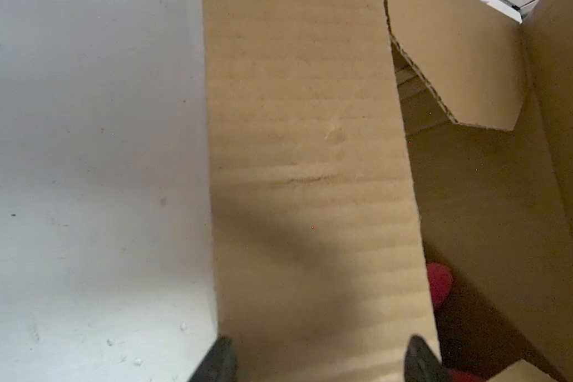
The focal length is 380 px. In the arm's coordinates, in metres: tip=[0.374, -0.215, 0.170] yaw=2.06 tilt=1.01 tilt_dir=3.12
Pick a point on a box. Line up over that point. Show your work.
Box: at (403, 178)
Where the gripper would land: (295, 352)
Offset right in the image ≈ 0.033 m
Offset up in the image ≈ 0.047 m
Image right, in the arm's axes = (cos(yaw), sin(yaw)) = (cos(2.06), sin(2.06)) = (-0.470, 0.883)
Image up, in the arm's axes = (-sin(yaw), cos(yaw)) = (-0.883, -0.470)
Move = offset right · image right + offset up · image up = 0.033 · (-0.470, 0.883) + 0.047 · (-0.883, -0.470) = (-0.057, 0.007) m
Goal = tip + move = (0.374, -0.215) + (-0.057, 0.007) = (0.317, -0.208) m
Length of the move = √((-0.057)² + 0.007²) = 0.057 m
Lined up before moving (within 0.02 m)? 0.057 ≥ 0.02, so no
